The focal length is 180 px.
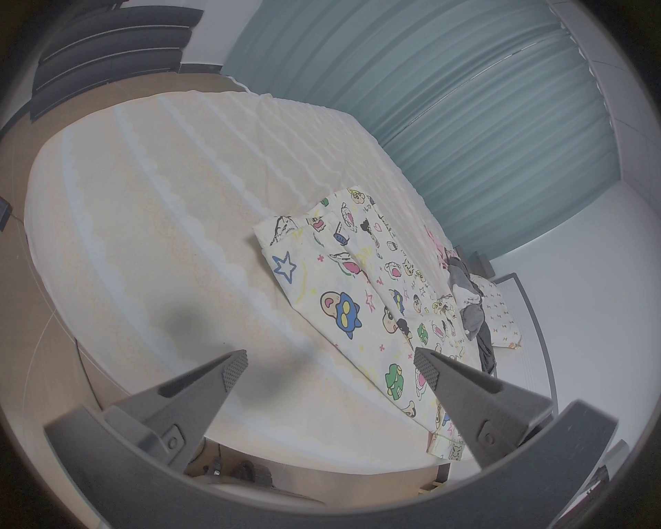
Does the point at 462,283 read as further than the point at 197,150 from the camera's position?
Yes

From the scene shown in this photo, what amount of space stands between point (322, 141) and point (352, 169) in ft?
0.370

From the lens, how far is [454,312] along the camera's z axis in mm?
516

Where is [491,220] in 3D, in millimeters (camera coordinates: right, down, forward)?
(1576, -427, 1335)

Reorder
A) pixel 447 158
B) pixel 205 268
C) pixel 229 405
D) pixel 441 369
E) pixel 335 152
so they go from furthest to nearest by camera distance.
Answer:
1. pixel 447 158
2. pixel 335 152
3. pixel 205 268
4. pixel 229 405
5. pixel 441 369

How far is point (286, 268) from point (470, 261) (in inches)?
87.70

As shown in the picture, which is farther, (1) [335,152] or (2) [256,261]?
(1) [335,152]

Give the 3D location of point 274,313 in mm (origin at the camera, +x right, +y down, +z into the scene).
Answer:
(-48, 43, 150)

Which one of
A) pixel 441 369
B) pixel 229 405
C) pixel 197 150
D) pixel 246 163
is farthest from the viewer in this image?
pixel 246 163

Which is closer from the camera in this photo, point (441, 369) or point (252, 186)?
point (441, 369)

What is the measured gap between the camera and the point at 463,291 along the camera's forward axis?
0.604 meters

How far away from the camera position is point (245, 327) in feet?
0.423

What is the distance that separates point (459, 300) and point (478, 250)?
1563 millimetres

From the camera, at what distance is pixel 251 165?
0.690 ft

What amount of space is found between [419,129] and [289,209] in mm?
1483

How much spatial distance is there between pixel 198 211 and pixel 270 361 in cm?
14.7

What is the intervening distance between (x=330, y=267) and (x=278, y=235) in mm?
68

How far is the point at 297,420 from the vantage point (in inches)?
4.69

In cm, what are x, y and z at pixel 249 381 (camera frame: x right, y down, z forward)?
(-6.0, 8.8, 11.3)

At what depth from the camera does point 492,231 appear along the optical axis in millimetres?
1411

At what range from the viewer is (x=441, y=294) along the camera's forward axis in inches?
21.20

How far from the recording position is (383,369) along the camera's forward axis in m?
0.194

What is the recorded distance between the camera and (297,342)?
0.498ft
